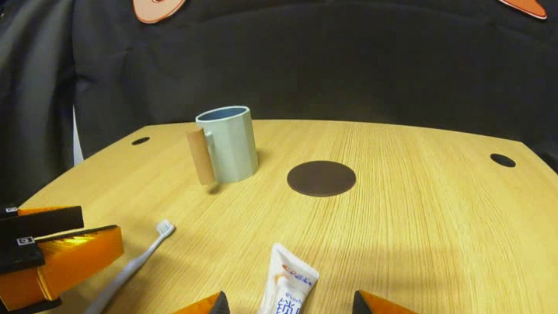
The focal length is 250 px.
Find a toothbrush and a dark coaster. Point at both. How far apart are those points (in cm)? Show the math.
Toothbrush: at (165, 228), depth ~ 24.6 cm
Dark coaster: at (320, 178), depth ~ 31.1 cm
Gap across the image ~ 18.5 cm
Depth gap = 31.1 - 24.6 = 6.5 cm
Straight-line distance = sqrt(gap across the image**2 + depth gap**2) = sqrt(18.5**2 + 6.5**2) = 19.6 cm
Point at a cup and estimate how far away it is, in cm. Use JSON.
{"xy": [220, 141], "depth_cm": 28.8}
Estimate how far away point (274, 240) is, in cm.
22.7
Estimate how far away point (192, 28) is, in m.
0.433
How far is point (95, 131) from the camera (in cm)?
67.0
